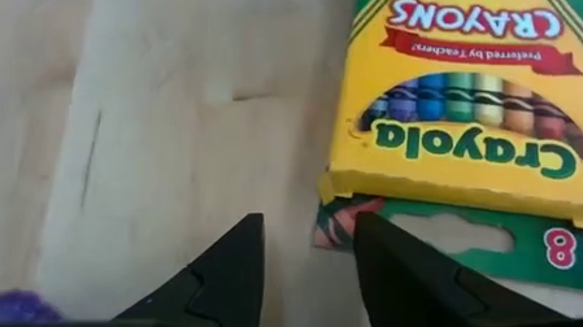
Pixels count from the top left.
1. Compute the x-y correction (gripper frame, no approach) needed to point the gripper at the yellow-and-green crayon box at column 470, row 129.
0.039 m to the right and 0.026 m up
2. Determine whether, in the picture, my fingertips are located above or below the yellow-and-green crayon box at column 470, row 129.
below
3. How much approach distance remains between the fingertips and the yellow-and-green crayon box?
approximately 0.010 m
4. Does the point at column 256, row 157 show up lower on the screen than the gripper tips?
no
